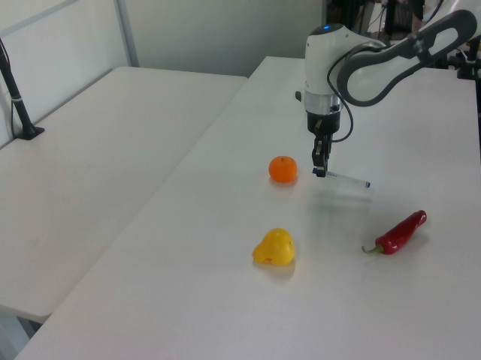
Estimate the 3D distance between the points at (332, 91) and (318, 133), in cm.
10.7
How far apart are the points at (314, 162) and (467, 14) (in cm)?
43.5
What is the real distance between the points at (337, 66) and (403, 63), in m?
0.151
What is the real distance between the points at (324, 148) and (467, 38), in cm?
37.2
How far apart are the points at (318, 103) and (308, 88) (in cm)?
3.8
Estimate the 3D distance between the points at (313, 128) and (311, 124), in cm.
0.9
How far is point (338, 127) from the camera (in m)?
1.051
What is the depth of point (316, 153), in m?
1.046
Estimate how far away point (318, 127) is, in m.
1.036
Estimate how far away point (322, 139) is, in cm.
104.9
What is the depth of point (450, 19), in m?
0.797
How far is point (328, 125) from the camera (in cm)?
102.9
